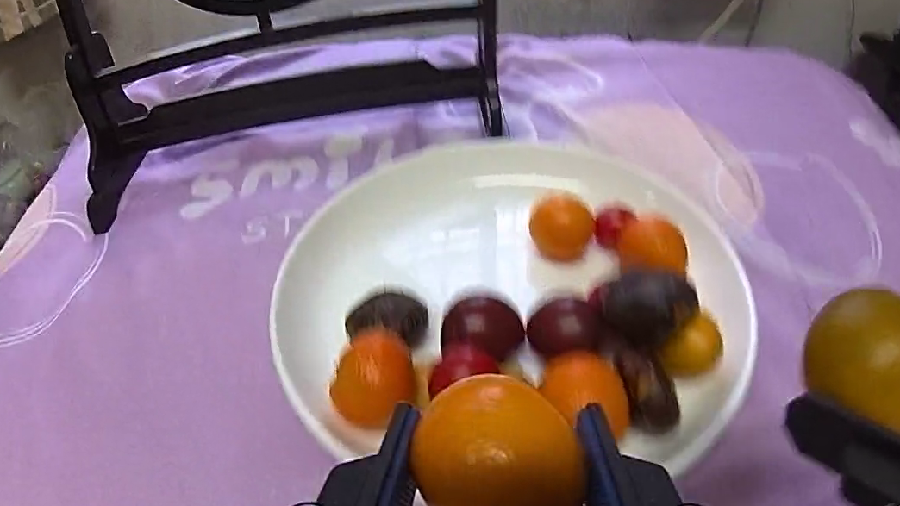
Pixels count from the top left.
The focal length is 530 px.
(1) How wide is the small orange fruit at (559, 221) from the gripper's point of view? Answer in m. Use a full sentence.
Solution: The small orange fruit at (559, 221) is approximately 0.037 meters in width.
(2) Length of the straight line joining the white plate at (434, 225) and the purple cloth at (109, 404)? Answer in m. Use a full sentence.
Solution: The 3D distance between the white plate at (434, 225) and the purple cloth at (109, 404) comes to 0.234 meters.
